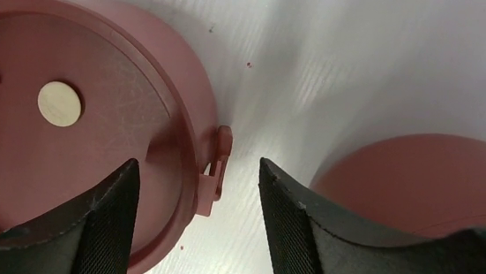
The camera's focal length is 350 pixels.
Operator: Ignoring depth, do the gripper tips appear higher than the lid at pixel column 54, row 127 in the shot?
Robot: No
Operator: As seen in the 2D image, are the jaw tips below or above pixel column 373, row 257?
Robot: Above
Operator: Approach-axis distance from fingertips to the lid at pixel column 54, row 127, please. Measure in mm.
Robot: 21mm
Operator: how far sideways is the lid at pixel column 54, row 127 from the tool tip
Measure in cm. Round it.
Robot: Left 7cm
